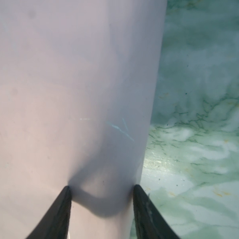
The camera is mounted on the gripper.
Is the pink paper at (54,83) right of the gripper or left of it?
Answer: left
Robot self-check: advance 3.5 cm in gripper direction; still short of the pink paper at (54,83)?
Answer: No
